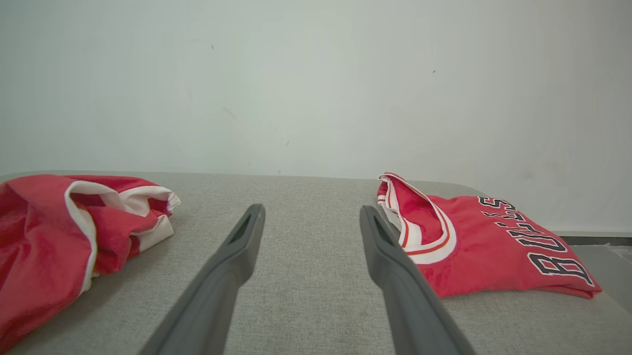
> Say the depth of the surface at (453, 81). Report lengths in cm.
60.0 centimeters.
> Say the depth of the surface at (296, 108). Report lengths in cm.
64.9 centimeters.
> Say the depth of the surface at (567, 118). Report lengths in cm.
61.4 centimeters.
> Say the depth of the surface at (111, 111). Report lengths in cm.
68.1 centimeters.
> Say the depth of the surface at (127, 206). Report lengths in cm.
23.8 centimeters.
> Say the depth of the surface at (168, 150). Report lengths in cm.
72.0 centimeters.
